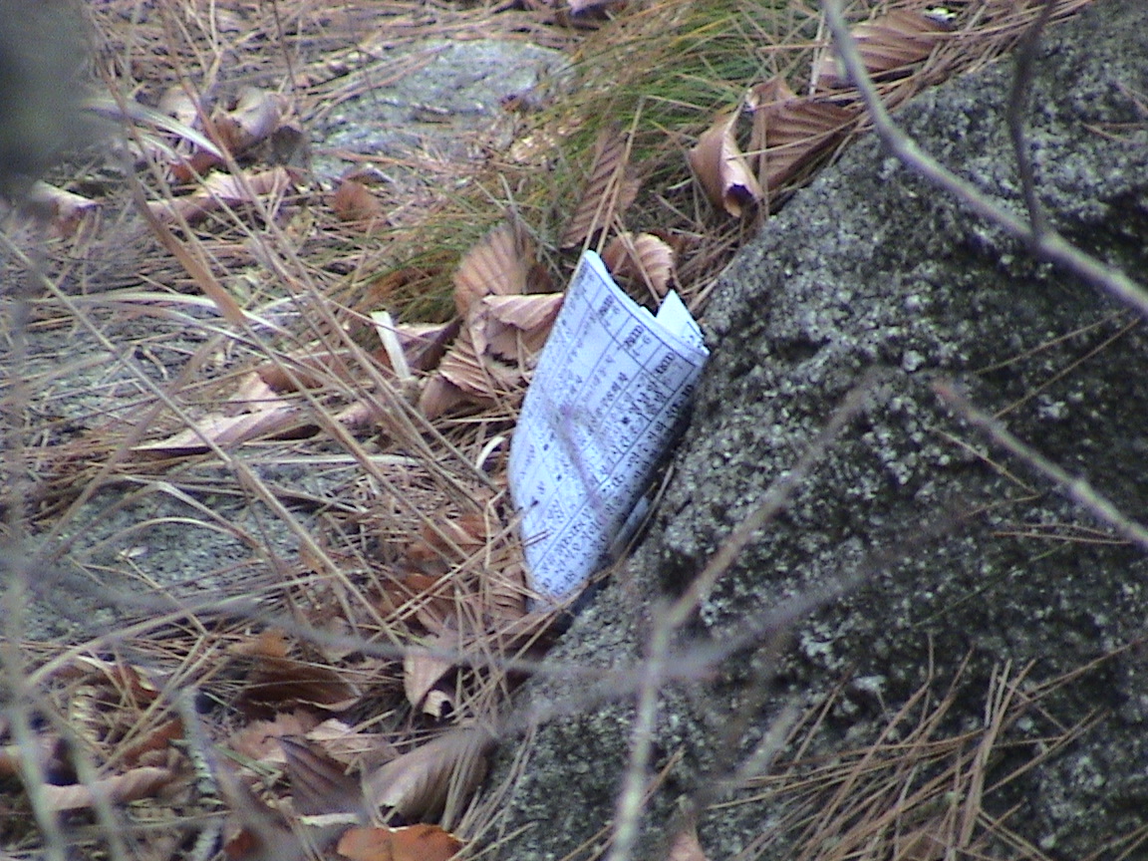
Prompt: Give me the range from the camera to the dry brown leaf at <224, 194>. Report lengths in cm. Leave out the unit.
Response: 111.0

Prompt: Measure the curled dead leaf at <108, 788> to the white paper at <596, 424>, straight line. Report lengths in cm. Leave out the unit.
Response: 23.3

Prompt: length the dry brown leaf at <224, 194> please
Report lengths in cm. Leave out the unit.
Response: 8.2

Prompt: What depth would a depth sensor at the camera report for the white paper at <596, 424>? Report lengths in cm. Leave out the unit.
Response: 77.5

